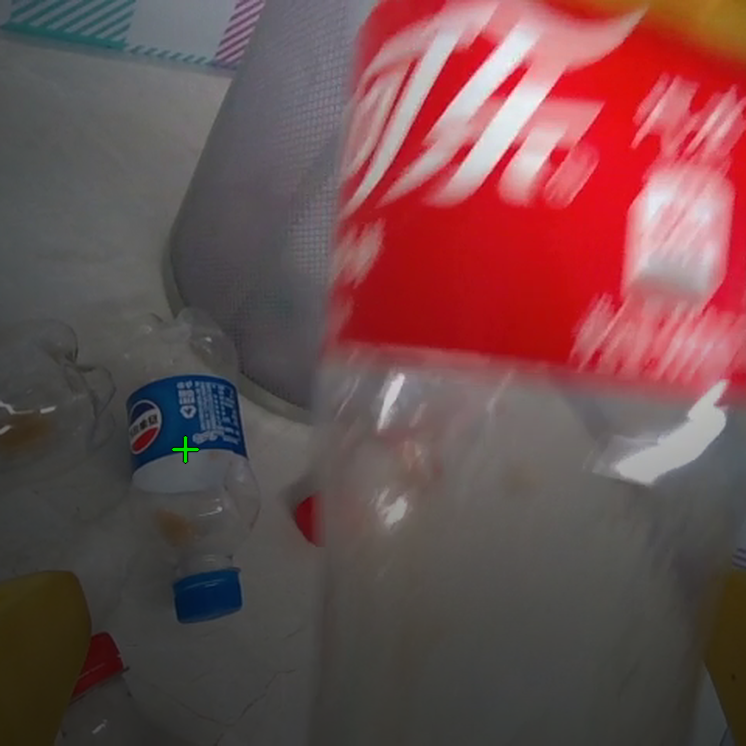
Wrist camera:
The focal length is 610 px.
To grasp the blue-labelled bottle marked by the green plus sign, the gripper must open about 5.4 centimeters.
